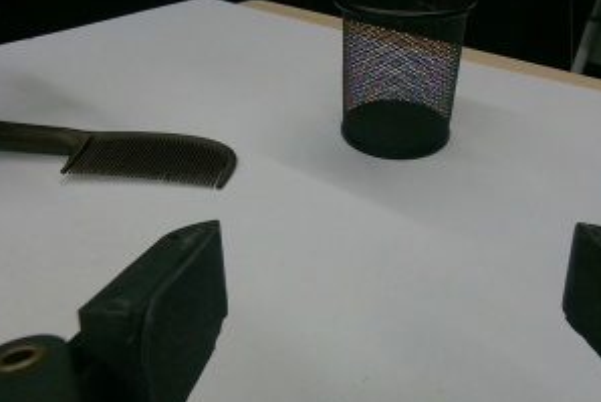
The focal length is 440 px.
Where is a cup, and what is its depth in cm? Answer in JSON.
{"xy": [402, 13], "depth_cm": 24.3}
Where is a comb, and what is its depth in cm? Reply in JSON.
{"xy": [176, 158], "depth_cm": 29.8}
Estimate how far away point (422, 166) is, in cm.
30.6
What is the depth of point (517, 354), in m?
0.195
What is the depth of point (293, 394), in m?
0.179
